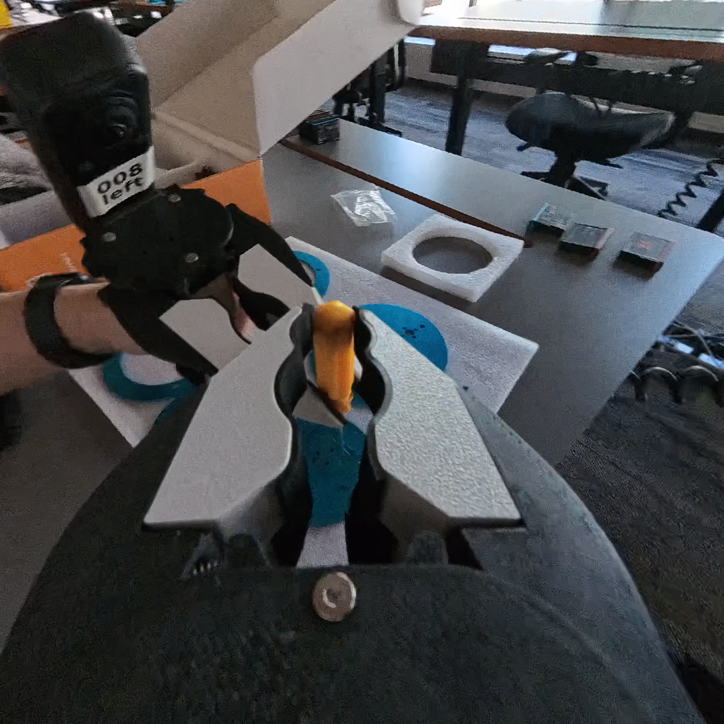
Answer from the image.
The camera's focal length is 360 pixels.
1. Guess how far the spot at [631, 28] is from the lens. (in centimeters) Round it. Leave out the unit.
96
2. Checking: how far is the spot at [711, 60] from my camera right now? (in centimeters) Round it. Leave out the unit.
82
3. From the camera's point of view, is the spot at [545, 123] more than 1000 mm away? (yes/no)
yes
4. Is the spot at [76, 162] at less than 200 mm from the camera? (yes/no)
yes
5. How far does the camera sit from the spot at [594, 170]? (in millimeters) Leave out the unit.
2136
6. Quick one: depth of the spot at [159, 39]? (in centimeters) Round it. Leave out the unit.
51
